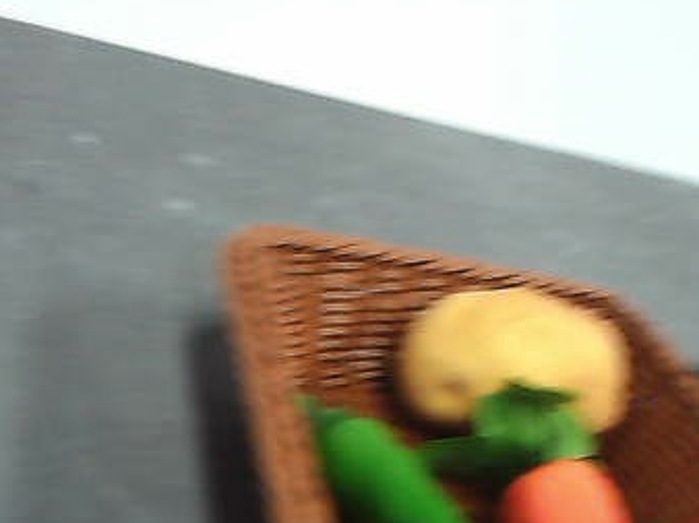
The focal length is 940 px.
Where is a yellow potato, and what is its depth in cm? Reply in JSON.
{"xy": [478, 342], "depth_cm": 35.1}
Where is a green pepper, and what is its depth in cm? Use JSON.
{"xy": [385, 488], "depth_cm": 29.3}
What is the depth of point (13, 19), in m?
0.661
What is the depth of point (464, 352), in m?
0.351
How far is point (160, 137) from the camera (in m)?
0.576
